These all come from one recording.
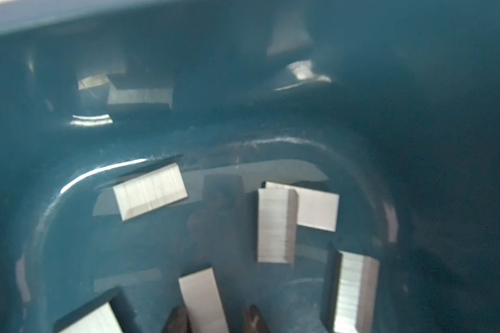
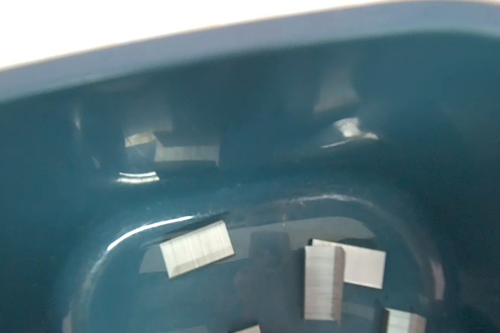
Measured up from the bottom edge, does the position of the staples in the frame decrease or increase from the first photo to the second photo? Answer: decrease
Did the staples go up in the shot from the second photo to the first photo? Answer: yes
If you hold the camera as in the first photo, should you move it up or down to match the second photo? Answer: up
